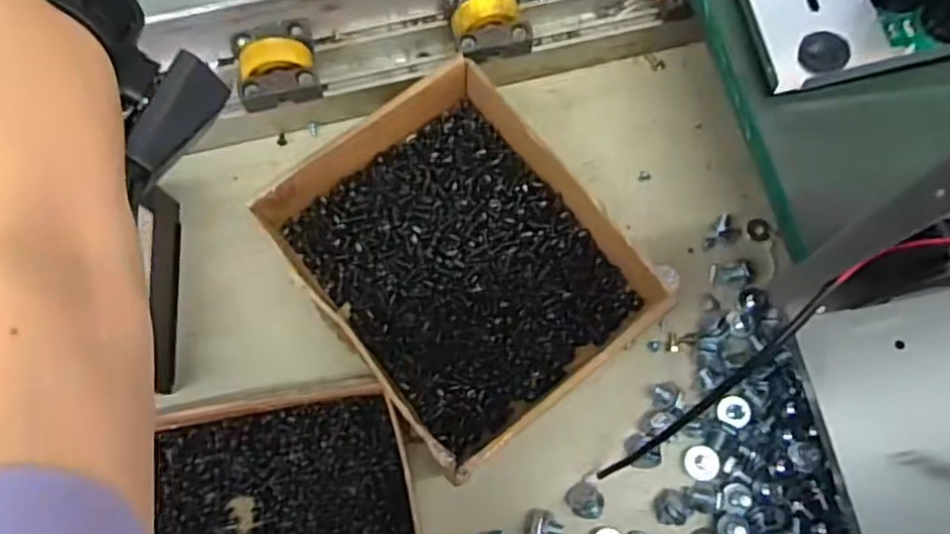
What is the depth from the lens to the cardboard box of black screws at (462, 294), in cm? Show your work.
Edges: (344, 133), (563, 398)
Actual size parallel to the image plane ≈ 22.5 cm
Apparent size = sqrt((563 - 344)^2 + (398 - 133)^2) = 344 px
Focal length ≈ 630 px
Distance from the camera = focal length * actual size / apparent size = 630 * 22.5 / 344 = 41.2 cm
